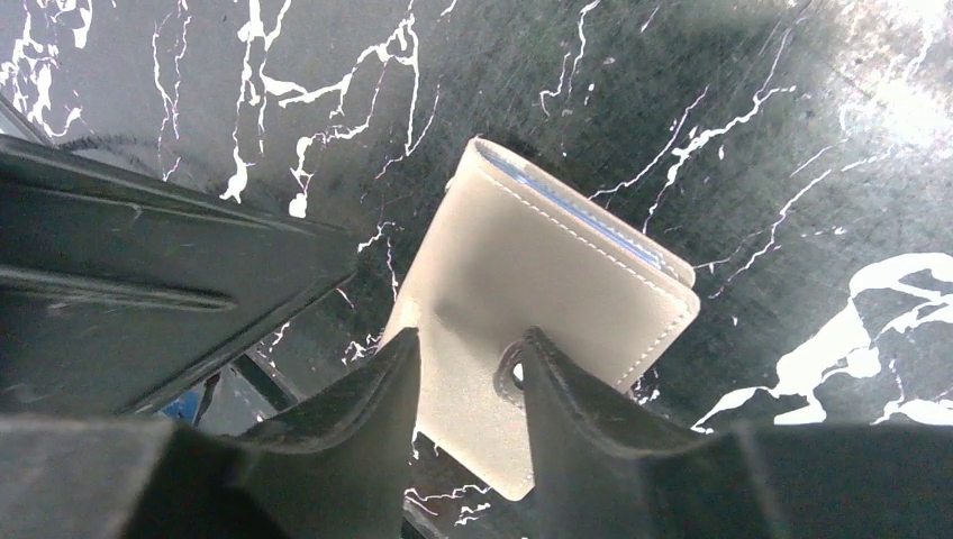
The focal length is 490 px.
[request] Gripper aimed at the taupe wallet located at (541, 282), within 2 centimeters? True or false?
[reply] false
